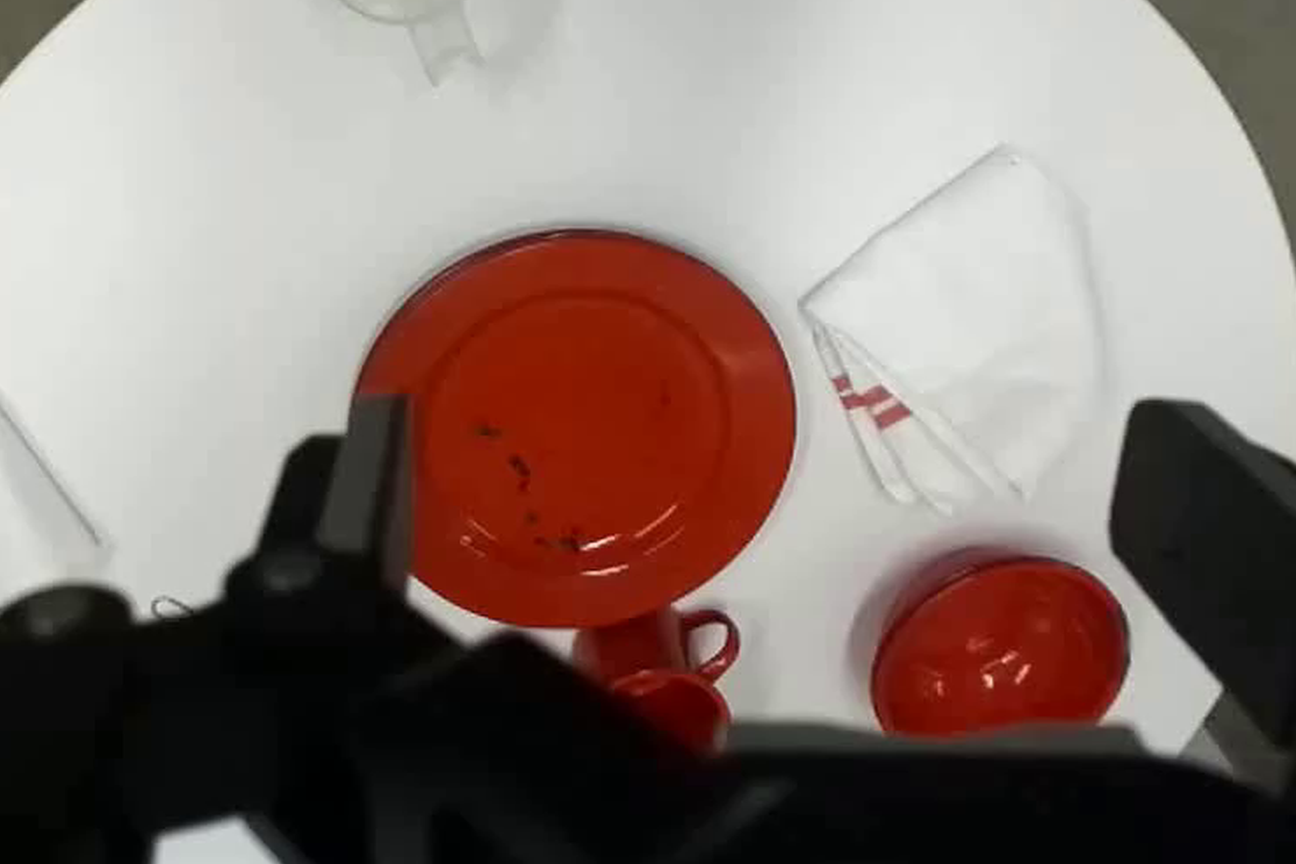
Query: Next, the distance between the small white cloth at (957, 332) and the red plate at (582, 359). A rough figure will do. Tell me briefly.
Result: Best guess: 23 cm.
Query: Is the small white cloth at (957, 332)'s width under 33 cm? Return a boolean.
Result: true
